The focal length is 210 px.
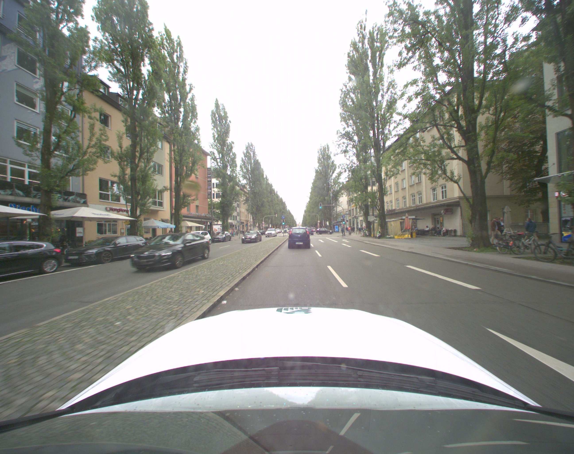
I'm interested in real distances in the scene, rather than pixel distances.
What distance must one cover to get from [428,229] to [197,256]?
28547mm

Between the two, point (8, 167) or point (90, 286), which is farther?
point (8, 167)

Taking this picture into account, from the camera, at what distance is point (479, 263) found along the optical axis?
28.0 ft

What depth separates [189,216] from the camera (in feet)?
123

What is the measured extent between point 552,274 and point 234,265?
10.0 m

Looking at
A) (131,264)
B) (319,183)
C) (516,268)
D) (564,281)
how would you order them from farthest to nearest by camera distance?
(319,183) → (131,264) → (516,268) → (564,281)

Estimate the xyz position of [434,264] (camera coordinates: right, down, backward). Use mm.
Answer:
(5815, 1533, -8696)

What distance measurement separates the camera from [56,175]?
1374cm

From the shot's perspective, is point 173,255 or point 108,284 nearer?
point 108,284

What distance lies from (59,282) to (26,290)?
835 millimetres

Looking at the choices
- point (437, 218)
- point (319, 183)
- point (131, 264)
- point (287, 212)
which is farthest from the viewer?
point (319, 183)

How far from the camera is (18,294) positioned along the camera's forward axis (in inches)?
227

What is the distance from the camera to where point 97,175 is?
2290cm

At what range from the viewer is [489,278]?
6.16 meters

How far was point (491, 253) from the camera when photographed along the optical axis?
35.1 feet

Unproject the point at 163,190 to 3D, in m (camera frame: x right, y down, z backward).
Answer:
(-16.54, -4.47, -27.87)

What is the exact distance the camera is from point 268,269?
25.7ft

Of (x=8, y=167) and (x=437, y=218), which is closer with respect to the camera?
(x=8, y=167)

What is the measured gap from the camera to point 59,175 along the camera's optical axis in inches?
543

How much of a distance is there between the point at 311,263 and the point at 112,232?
27.0m

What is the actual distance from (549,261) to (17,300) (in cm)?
1655

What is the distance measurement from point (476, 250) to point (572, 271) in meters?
5.48

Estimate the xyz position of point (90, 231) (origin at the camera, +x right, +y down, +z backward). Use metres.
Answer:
(-20.42, 0.61, -21.83)
